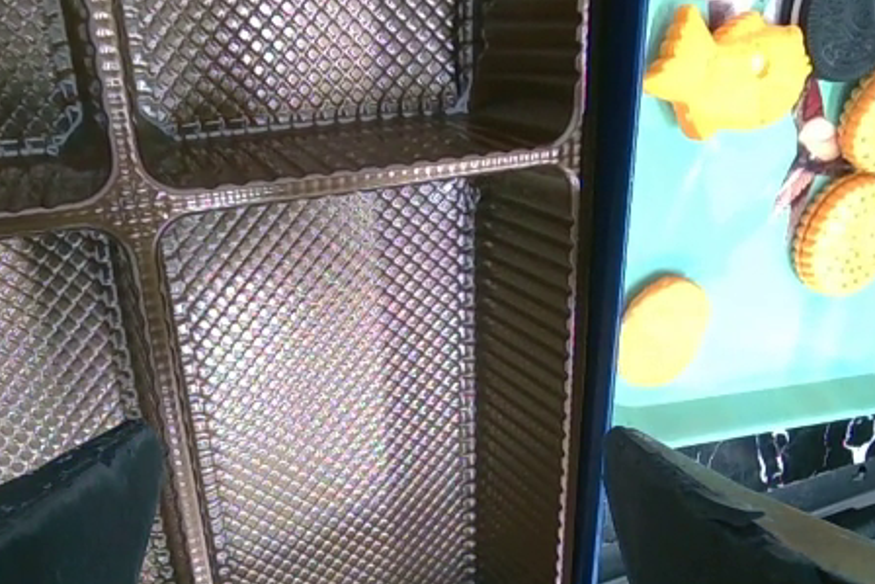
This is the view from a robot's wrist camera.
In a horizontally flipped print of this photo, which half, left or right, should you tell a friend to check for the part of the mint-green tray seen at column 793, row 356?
Left.
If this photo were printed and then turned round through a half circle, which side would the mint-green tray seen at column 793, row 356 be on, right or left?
Left.
